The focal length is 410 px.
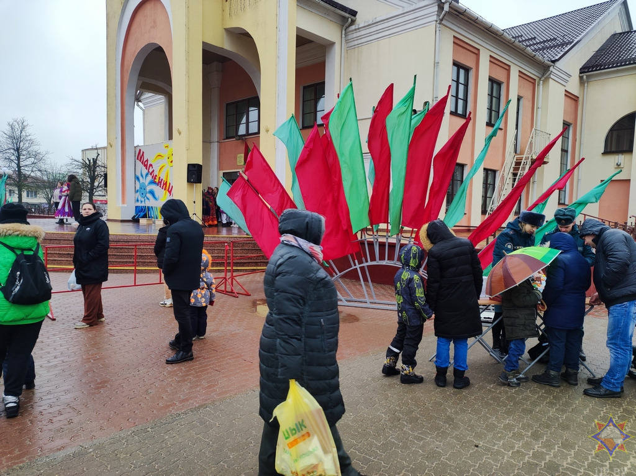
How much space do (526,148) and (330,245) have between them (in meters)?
13.5

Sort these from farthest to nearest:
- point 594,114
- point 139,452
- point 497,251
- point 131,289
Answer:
point 594,114
point 131,289
point 497,251
point 139,452

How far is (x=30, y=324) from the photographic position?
3738 mm

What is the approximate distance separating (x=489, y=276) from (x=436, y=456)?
81.5 inches

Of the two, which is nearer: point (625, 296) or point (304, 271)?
point (304, 271)

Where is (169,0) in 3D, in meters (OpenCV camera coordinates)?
(-5.27, -8.46, 14.72)

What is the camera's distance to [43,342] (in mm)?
5688

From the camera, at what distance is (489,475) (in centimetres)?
293

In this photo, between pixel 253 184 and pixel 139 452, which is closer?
pixel 139 452

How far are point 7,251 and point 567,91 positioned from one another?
23830 mm

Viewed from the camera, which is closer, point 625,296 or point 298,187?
point 625,296

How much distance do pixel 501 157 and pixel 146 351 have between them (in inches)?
642

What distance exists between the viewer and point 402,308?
177 inches

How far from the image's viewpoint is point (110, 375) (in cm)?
464

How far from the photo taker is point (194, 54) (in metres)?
14.4

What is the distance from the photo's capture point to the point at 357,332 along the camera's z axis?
6.67 m

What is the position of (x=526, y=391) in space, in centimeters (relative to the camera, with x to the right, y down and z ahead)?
(223, 163, 440)

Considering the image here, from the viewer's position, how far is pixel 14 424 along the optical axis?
140 inches

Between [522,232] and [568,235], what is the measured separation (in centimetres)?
79

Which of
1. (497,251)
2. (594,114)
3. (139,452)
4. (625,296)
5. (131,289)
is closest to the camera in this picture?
(139,452)

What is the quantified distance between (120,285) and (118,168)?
10.6 m

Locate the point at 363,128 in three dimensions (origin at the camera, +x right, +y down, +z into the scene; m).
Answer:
(1.65, -3.96, 14.95)

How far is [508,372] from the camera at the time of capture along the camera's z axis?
4.58m
